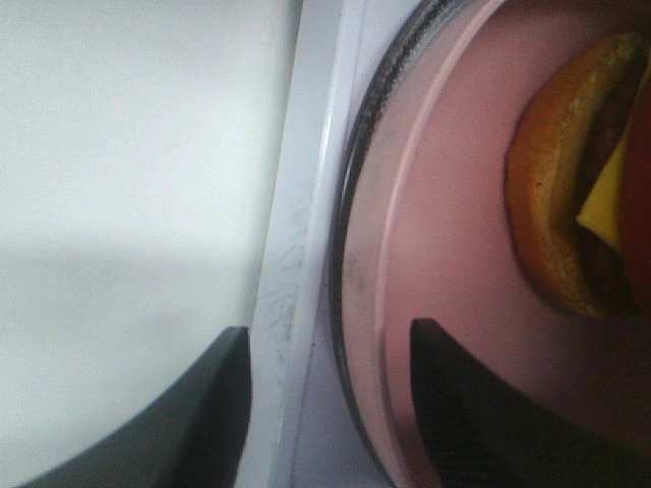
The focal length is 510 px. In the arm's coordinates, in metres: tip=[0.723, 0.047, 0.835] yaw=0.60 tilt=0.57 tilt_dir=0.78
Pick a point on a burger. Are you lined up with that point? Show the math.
Burger: at (554, 192)
Spot straight below the gripper: (193, 253)
Error right in the image ≈ 0.104 m
Error up in the image ≈ 0.026 m
Image right, in the arm's axes = (cos(yaw), sin(yaw)) = (cos(0.60), sin(0.60)) = (0.825, 0.565)
Image up, in the arm's axes = (-sin(yaw), cos(yaw)) = (-0.565, 0.825)
Move = error right * image right + error up * image up = 0.104 * (0.825, 0.565) + 0.026 * (-0.565, 0.825) = (0.071, 0.080) m
New position = tip + move = (0.723, 0.047) + (0.071, 0.080) = (0.794, 0.127) m
Length of the move = sqrt(0.071^2 + 0.080^2) = 0.107 m
Lined up (within 0.02 m)? 0.107 >= 0.02, so no
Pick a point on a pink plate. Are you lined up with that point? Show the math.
Pink plate: at (448, 202)
Spot straight below the gripper: (193, 253)
Error right in the image ≈ 0.077 m
Error up in the image ≈ 0.021 m
Image right, in the arm's axes = (cos(yaw), sin(yaw)) = (cos(0.60), sin(0.60)) = (0.825, 0.565)
Image up, in the arm's axes = (-sin(yaw), cos(yaw)) = (-0.565, 0.825)
Move = error right * image right + error up * image up = 0.077 * (0.825, 0.565) + 0.021 * (-0.565, 0.825) = (0.052, 0.061) m
New position = tip + move = (0.723, 0.047) + (0.052, 0.061) = (0.775, 0.108) m
Length of the move = sqrt(0.052^2 + 0.061^2) = 0.080 m
Lined up (within 0.02 m)? 0.080 >= 0.02, so no
